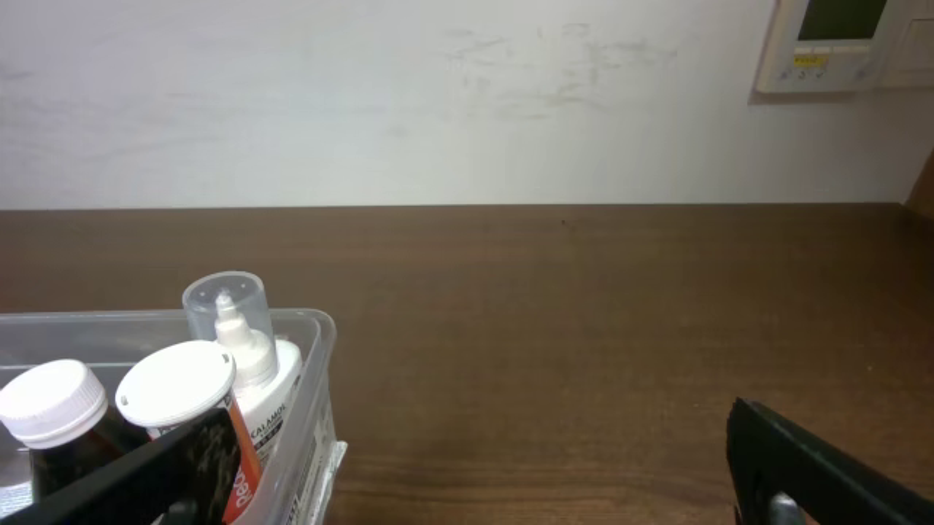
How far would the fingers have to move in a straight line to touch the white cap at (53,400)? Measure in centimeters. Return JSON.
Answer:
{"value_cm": 17.9}
